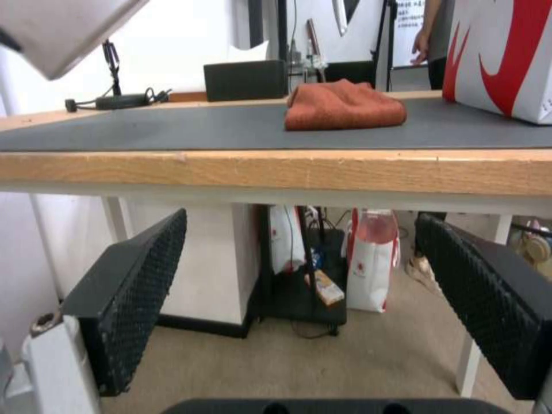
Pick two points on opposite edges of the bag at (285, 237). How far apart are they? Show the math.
Real span ≈ 13.9 cm
Edge pixels: (270, 239), (301, 237)
Span in pixels = √((301 − 270)² + (239 − 237)²) = 31 px
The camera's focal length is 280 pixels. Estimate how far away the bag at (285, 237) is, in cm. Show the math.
Distance = focal length × real span ÷ span in pixels = 280 × 13.9 ÷ 31 = 125.5 cm
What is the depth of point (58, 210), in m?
1.211
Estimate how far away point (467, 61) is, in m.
0.429
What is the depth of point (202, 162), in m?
0.250
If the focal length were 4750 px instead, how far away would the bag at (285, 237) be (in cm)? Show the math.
Distance = focal length × real span ÷ span in pixels = 4750 × 13.9 ÷ 31 = 2129.8 cm
